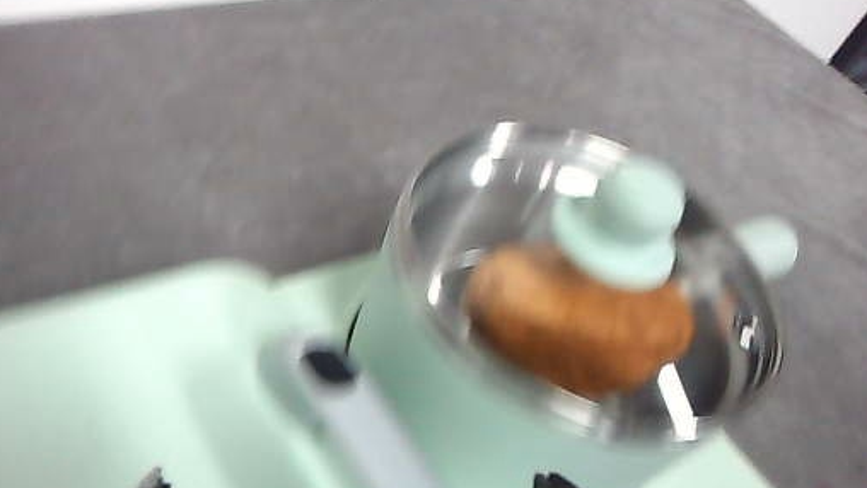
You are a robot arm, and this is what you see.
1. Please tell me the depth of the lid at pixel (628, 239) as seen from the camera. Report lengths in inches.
~11.0 inches.
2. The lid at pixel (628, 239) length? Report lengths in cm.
~15.5 centimeters.
